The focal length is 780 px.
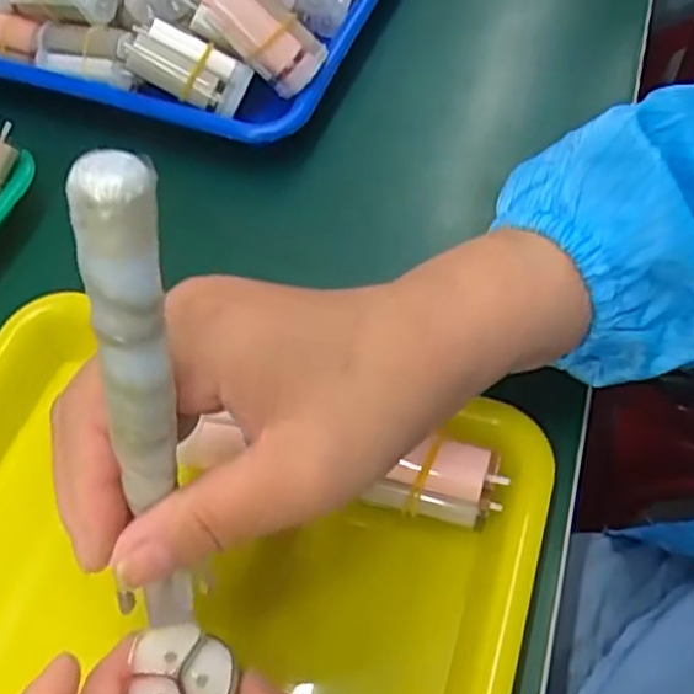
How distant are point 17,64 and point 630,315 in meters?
0.38

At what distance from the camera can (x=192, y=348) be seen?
8.02 inches

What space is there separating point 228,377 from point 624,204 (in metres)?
0.15

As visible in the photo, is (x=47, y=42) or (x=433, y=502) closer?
(x=433, y=502)

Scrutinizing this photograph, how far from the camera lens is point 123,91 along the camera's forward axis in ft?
1.47

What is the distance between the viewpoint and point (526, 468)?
322 mm

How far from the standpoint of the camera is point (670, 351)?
299mm

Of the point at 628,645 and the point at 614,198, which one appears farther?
the point at 628,645

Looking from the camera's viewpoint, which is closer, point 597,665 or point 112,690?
point 112,690

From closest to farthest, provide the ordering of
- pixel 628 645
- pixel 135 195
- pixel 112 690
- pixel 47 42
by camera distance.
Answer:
pixel 135 195 → pixel 112 690 → pixel 628 645 → pixel 47 42

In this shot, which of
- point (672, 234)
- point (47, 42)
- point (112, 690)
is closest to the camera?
point (112, 690)

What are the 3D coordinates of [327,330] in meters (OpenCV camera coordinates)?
(-0.005, -0.005, 0.221)

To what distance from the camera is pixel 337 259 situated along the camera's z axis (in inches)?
20.40

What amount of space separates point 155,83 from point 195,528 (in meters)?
0.31

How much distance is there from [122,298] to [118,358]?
0.02 meters

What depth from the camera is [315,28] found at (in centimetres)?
50.7

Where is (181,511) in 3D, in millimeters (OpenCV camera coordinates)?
(-45, 45, 212)

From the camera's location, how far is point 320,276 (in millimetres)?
524

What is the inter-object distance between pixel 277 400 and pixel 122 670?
102mm

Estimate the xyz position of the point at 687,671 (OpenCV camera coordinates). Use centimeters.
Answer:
(16.1, 15.4, 37.7)

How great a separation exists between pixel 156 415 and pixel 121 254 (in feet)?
0.17

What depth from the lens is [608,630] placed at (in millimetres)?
429

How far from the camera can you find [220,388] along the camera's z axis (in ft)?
0.68
